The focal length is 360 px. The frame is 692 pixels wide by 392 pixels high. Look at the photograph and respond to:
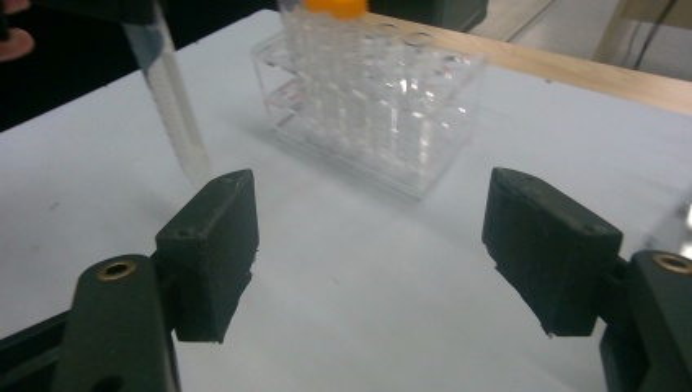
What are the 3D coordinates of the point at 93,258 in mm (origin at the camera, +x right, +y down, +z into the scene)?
(-170, 43, 237)

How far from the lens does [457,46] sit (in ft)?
1.453

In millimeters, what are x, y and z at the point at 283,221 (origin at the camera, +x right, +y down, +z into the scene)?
(-44, 18, 248)

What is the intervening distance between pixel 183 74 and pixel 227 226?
0.395m

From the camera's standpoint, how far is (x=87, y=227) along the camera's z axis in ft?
0.842

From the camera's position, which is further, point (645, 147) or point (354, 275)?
point (645, 147)

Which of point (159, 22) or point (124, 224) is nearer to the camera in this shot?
point (159, 22)

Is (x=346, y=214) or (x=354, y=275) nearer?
(x=354, y=275)

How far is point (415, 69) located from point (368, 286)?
0.473ft

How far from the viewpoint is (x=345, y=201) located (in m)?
0.257

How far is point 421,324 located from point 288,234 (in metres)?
0.103

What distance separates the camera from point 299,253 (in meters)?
0.229

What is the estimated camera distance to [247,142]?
0.312 meters

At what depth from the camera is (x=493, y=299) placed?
19.9 cm

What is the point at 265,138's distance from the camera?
31.5 centimetres

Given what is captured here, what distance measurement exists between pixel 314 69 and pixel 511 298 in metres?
0.192

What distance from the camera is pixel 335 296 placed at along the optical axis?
0.207m
